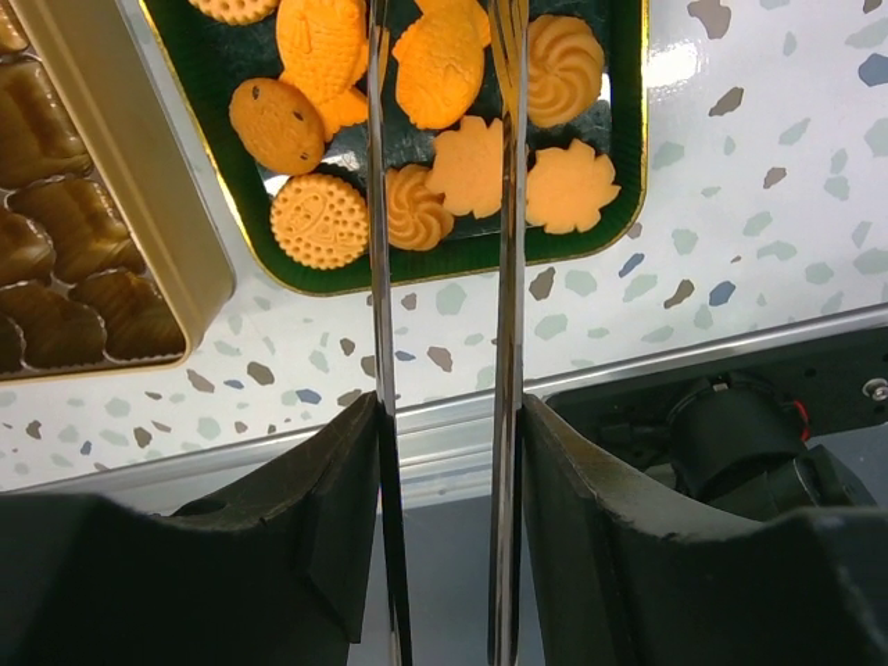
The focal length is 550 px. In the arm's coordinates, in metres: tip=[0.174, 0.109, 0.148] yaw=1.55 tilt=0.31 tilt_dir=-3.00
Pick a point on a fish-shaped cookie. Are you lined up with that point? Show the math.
Fish-shaped cookie: pixel (441, 63)
Spot straight below the gripper: (467, 224)
Offset right in the image ≈ -0.009 m
Offset up in the image ≈ 0.072 m
Image right, in the arm's axes = (cos(yaw), sin(yaw)) = (cos(1.55), sin(1.55)) = (0.021, 1.000)
Image up, in the arm's axes = (-sin(yaw), cos(yaw)) = (-1.000, 0.021)
Move = offset right × image right + offset up × image up = -0.009 × (0.021, 1.000) + 0.072 × (-1.000, 0.021) = (-0.072, -0.007) m
Goal = tip + move = (0.174, 0.109) + (-0.072, -0.007) = (0.102, 0.102) m
Length of the move = √((-0.072)² + (-0.007)²) = 0.072 m
Lined up (within 0.02 m)? 0.072 ≥ 0.02, so no
